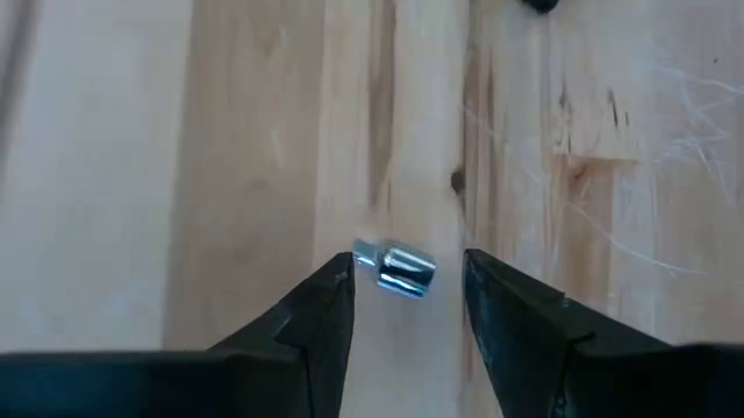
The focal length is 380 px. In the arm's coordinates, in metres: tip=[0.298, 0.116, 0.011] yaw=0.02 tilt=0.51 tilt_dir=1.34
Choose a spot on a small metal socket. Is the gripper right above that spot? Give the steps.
Small metal socket: at (403, 267)
Where the gripper would land: (401, 269)
Offset right in the picture ≈ 0.000 m
Offset up in the picture ≈ 0.000 m
Picture right, in the arm's axes = (cos(yaw), sin(yaw)) = (cos(0.02), sin(0.02)) = (1.000, 0.020)
Picture up, in the arm's axes = (-sin(yaw), cos(yaw)) = (-0.020, 1.000)
Move = offset right × picture right + offset up × picture up = 0.000 × (1.000, 0.020) + 0.000 × (-0.020, 1.000) = (0.000, 0.000) m
Target = tip + move = (0.298, 0.116) + (0.000, 0.000) = (0.298, 0.116) m
Distance to move = √(0.000² + 0.000²) = 0.000 m
Lined up (within 0.02 m)? 0.000 < 0.02, so yes
